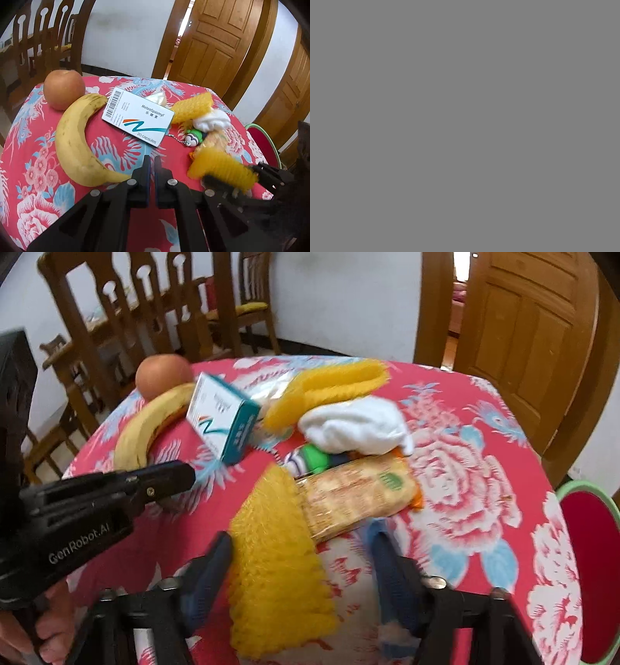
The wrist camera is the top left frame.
A straight line from the surface at x=188, y=71 to the banana @ x=75, y=139 would be 155.3 cm long.
Looking through the camera, the box @ x=138, y=119 is about 14.8 cm away.
In the comparison between the banana @ x=75, y=139 and the apple @ x=64, y=89, the closer to the camera is the banana.
The distance between the lens and the surface at x=174, y=155 is 15.9 cm.
The Euclidean distance from the apple @ x=64, y=89 to the box @ x=138, y=119 measures 11.7 cm.
Between the surface at x=188, y=71 and the surface at x=208, y=105, the nearer to the camera turns out to be the surface at x=208, y=105.
The surface at x=151, y=90 appears at a camera distance of 26.3 cm.
